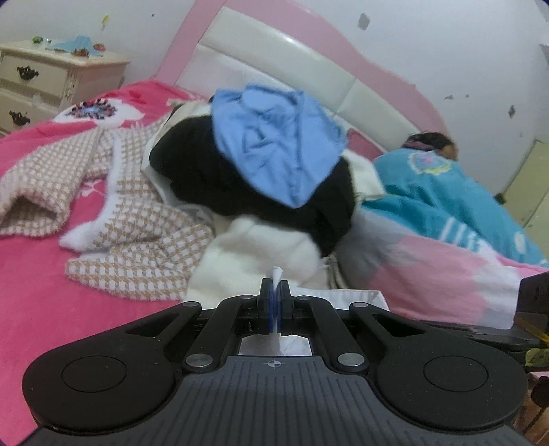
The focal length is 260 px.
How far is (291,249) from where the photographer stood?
0.319 meters

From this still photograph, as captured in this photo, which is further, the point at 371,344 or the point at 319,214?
the point at 319,214

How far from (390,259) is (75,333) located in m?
0.407

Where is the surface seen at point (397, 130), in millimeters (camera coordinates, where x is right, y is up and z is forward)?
(565, 447, 1046)

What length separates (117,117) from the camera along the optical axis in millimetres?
460

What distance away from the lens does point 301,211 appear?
0.310 m

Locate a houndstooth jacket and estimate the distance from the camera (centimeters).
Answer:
(113,206), 24.8 centimeters

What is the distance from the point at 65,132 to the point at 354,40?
1107 mm

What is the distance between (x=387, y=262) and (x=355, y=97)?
87.0 centimetres

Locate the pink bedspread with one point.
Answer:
(51, 309)

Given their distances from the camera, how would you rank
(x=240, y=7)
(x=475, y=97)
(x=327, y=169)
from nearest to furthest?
(x=327, y=169)
(x=240, y=7)
(x=475, y=97)

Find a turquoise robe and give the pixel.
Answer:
(446,192)

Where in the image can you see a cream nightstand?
[58,79]

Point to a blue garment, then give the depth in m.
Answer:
[275, 144], 0.299 m

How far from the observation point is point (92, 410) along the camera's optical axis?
3.3cm

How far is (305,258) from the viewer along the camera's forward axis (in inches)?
13.18

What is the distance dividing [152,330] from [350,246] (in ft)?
1.275

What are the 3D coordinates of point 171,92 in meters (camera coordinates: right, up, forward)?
(-0.369, 0.466, 0.756)

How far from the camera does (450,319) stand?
270 mm

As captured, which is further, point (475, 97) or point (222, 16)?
point (475, 97)

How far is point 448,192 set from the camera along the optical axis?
44.4 centimetres

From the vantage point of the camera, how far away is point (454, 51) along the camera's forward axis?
0.884 meters

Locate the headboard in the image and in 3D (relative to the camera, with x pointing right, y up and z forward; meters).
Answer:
(292, 65), at (0.061, 0.637, 0.876)
